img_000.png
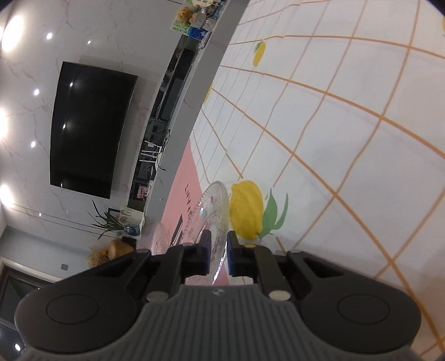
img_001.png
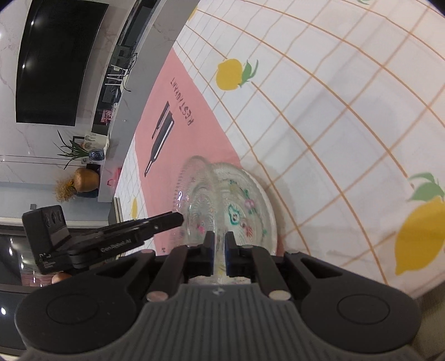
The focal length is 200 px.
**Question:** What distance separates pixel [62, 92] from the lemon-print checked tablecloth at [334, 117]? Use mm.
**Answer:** 1985

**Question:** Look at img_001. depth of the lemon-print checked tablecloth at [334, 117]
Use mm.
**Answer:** 141

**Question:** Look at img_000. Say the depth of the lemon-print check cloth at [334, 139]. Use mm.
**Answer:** 104

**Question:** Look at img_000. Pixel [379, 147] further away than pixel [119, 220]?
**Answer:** no

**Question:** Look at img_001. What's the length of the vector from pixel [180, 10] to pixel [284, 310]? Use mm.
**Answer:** 1654

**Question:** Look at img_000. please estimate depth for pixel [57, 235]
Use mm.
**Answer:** 2038

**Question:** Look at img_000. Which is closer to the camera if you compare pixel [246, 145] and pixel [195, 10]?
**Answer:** pixel [246, 145]

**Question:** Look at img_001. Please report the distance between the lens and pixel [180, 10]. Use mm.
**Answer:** 1059

